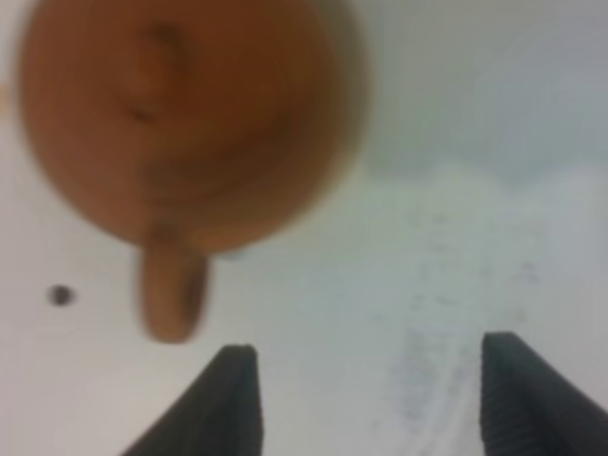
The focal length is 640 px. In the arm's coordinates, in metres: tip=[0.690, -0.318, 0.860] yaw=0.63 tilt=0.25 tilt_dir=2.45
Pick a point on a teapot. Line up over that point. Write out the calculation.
Teapot: pixel (186, 95)
Where the gripper would land: (356, 229)
Offset right in the image ~ -0.054 m
Offset up in the image ~ 0.050 m
Image right, in the arm's axes = (cos(yaw), sin(yaw)) = (cos(0.63), sin(0.63)) = (0.808, 0.589)
Image up, in the arm's axes = (-sin(yaw), cos(yaw)) = (-0.589, 0.808)
Move = offset right * image right + offset up * image up = -0.054 * (0.808, 0.589) + 0.050 * (-0.589, 0.808) = (-0.073, 0.009) m
New position = tip + move = (0.690, -0.318) + (-0.073, 0.009) = (0.617, -0.309) m
Distance to move = sqrt((-0.073)**2 + 0.009**2) = 0.074 m
Lined up before moving (within 0.02 m)? 0.074 >= 0.02, so no
